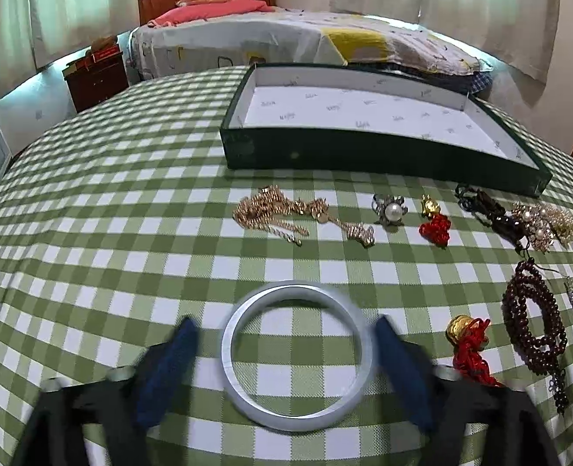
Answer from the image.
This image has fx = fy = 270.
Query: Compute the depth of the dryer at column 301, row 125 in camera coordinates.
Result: Dryer not visible
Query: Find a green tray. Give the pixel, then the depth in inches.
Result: column 373, row 154, 7.2 inches
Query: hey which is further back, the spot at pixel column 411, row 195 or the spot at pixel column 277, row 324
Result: The spot at pixel column 411, row 195
